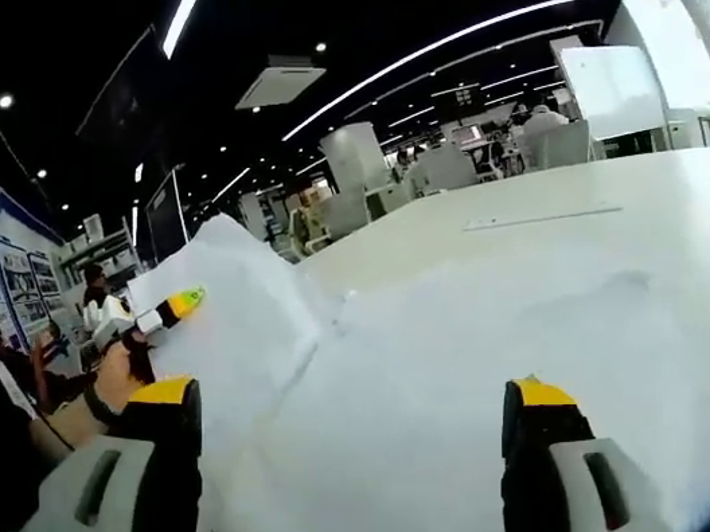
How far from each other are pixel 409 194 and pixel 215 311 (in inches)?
137.84

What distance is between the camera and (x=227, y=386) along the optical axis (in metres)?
0.250

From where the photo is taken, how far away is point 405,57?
10.964ft

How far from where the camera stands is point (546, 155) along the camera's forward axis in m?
1.046

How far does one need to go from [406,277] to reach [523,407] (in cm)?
31.0

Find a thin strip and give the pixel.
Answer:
(539, 216)

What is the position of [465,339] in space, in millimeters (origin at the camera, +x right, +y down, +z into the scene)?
(87, 58, 206)

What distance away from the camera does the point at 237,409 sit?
21.5cm

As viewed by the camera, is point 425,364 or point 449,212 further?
point 449,212

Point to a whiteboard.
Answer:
(613, 86)

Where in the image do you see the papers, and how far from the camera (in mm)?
(418,362), 204 mm

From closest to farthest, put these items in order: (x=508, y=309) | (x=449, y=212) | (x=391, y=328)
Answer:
(x=508, y=309) < (x=391, y=328) < (x=449, y=212)

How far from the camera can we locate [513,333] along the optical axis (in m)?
0.185

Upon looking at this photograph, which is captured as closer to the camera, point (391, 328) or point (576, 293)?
point (576, 293)

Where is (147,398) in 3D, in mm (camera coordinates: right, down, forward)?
(-76, 49, 75)

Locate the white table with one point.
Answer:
(687, 200)

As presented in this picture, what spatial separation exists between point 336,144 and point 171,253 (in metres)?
5.747

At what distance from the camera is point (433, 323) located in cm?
24.8

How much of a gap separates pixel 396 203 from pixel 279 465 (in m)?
3.639

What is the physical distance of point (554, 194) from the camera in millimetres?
482

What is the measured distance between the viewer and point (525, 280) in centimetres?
24.6
